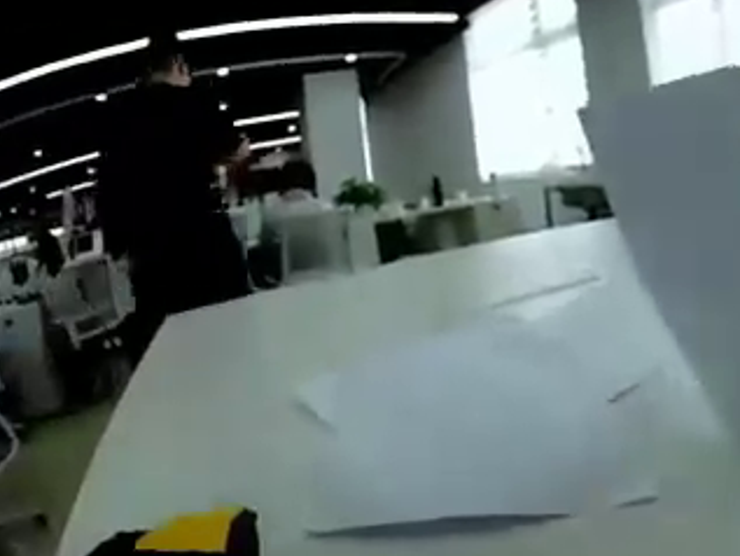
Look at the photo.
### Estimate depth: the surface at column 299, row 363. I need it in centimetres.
59.9

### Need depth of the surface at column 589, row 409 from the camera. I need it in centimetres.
33.7

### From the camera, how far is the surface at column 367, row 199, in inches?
153.3

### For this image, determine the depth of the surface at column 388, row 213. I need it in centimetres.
370.6

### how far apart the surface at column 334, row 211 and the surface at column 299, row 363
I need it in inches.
86.8

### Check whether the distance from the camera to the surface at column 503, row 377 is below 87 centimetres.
yes

